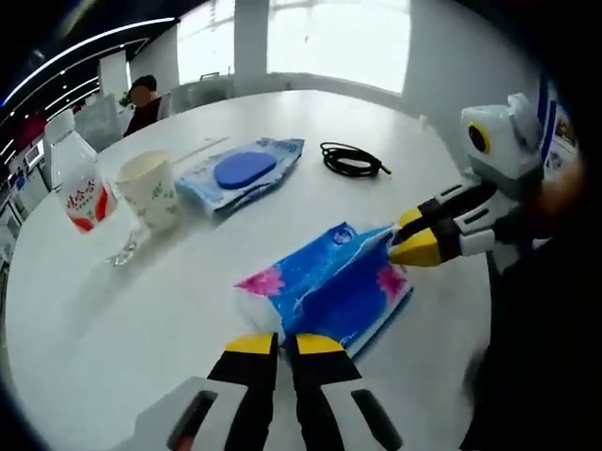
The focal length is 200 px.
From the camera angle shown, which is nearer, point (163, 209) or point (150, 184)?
point (150, 184)

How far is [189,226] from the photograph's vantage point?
21.8cm

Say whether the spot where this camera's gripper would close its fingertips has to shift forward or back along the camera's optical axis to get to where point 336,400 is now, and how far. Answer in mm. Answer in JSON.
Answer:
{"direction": "back", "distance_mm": 78}

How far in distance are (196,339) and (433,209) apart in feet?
0.778

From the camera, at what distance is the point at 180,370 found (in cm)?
11.6

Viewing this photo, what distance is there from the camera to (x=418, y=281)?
182mm

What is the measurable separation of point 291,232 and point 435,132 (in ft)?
3.336

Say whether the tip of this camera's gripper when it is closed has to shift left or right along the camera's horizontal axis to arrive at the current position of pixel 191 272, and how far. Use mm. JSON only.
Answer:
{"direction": "left", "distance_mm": 100}

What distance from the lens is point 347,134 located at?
1.476 feet

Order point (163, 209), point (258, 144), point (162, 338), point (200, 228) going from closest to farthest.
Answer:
point (162, 338) → point (163, 209) → point (200, 228) → point (258, 144)

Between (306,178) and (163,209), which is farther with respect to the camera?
(306,178)

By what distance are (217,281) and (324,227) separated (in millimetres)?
128

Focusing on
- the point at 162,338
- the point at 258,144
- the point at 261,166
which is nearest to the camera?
the point at 162,338

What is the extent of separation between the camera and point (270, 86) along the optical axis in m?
2.291

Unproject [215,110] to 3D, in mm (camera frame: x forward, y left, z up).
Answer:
(651, 318, 519)

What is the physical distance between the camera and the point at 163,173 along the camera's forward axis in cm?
16.7

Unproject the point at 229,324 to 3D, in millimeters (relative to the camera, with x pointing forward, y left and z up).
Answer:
(149, 53, -72)

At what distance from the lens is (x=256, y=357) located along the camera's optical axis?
0.247 feet

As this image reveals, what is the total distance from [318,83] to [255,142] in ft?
7.726

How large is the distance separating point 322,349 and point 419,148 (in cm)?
61.0

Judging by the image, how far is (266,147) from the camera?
1.144 ft

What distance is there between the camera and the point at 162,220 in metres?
0.192

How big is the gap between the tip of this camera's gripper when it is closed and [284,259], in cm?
4.9

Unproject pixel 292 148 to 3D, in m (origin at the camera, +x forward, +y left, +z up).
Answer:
(0.332, 0.003, 0.158)

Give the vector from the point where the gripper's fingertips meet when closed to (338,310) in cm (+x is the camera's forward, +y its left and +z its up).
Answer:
(0.1, -3.2, 0.2)

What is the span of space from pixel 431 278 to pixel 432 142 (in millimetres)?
662

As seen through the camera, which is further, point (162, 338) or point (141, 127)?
point (141, 127)
